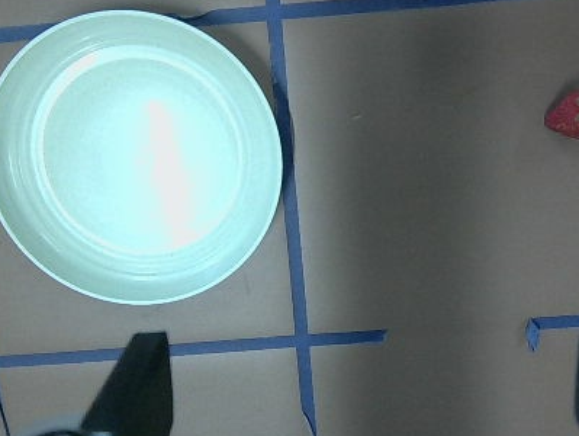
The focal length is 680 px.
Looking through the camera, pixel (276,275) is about twenty inches away.
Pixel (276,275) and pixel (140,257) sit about four inches from each other.
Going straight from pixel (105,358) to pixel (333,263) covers seven inches.
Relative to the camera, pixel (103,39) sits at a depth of seventeen inches.
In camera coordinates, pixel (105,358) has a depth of twenty-one inches.
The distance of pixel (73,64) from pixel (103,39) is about one inch.
